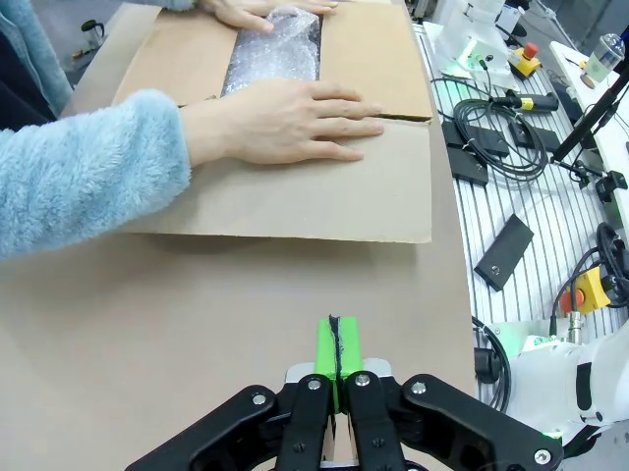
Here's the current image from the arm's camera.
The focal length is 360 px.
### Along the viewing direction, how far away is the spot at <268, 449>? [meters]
0.098 meters

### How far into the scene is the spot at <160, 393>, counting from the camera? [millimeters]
315 millimeters

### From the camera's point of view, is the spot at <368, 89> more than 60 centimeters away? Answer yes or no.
no

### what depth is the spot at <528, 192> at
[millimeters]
643 millimeters

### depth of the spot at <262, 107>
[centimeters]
28.7 centimeters

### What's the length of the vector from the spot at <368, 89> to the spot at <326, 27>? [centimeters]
13.3 centimeters

